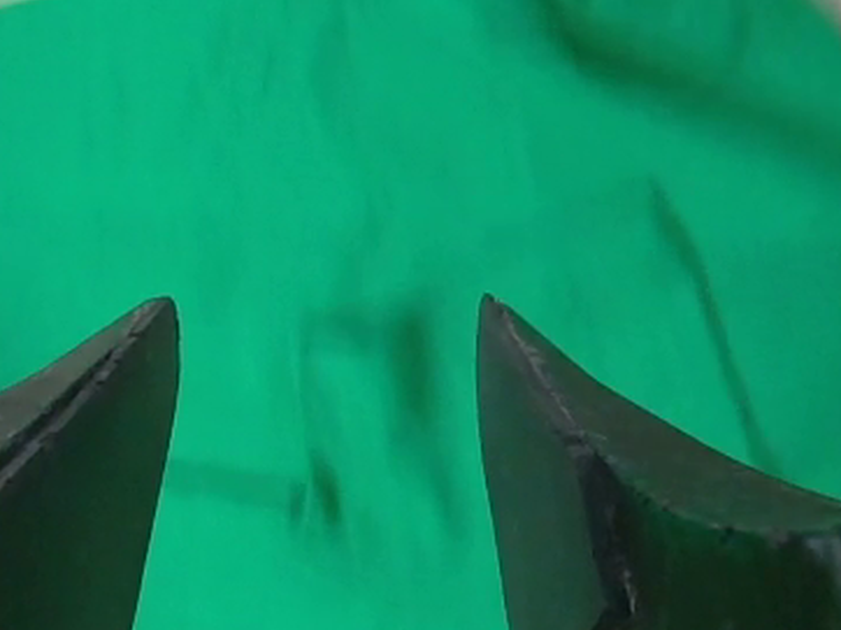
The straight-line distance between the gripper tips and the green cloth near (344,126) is 0.19 m.
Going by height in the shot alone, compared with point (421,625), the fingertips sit higher.
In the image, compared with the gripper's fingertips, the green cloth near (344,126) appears higher.
